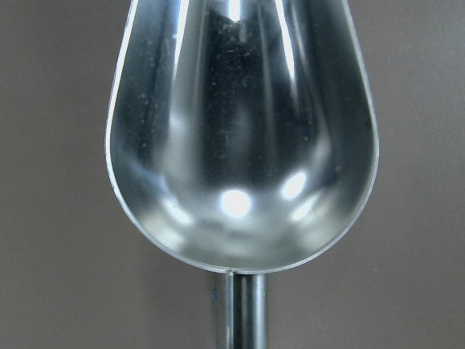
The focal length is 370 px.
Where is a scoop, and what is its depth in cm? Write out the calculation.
Position in the image: (242, 152)
Edge pixels: (116, 192), (369, 192)
Size in pixels = 369 - 116 = 253 px
Physical size ≈ 9.1 cm
Distance = focal length · physical size / size in pixels = 370 · 9.1 / 253 = 13.3 cm
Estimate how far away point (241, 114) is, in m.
0.15
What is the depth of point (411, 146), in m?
0.28
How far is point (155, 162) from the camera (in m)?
0.14
